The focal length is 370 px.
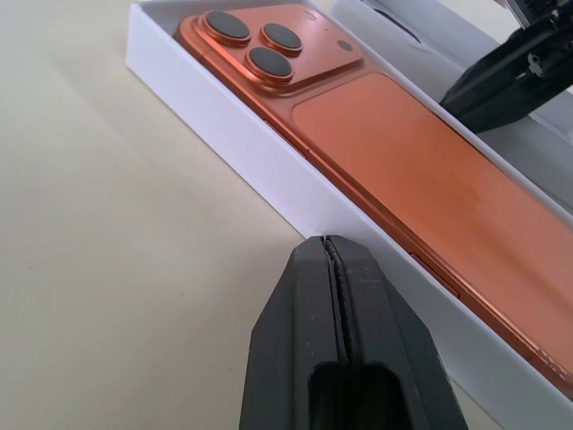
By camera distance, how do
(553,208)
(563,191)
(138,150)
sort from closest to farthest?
(138,150) → (553,208) → (563,191)

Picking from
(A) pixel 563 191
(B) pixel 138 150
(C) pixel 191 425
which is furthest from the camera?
(A) pixel 563 191

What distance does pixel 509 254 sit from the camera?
0.108 m

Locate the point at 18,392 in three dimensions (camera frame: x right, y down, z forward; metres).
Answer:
(-0.049, 0.032, 0.067)

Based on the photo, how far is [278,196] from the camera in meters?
0.109

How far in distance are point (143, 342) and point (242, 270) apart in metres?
0.029

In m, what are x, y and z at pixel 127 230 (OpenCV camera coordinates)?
(-0.039, 0.004, 0.092)

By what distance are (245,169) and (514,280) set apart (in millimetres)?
82

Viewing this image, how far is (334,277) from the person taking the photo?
71 millimetres

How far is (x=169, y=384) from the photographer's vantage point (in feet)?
0.249

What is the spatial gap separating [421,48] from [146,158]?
17.0 cm

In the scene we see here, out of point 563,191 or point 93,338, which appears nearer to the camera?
point 93,338

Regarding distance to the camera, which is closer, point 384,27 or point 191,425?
point 191,425

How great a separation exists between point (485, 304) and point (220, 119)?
8.6 cm

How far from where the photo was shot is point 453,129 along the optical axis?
147 millimetres

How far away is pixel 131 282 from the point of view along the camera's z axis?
0.085 metres

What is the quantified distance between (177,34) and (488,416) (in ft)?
0.456

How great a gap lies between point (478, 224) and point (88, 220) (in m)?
0.107

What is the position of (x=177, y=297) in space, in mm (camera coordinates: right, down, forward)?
(-25, 19, 87)

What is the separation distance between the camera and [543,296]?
0.102m

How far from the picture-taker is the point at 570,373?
87 millimetres

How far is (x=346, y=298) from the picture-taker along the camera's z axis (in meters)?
0.066

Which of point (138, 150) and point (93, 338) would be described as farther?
point (138, 150)
